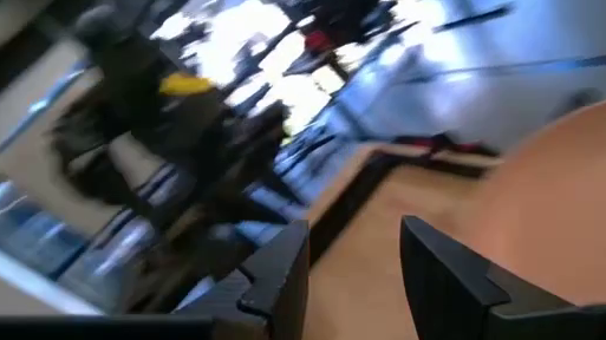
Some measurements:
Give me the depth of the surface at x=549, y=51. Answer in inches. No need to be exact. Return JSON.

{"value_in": 83}

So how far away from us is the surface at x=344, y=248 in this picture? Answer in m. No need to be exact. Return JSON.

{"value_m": 0.70}

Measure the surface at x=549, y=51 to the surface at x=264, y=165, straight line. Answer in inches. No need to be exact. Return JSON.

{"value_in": 92}

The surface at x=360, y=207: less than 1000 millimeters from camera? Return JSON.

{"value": true}

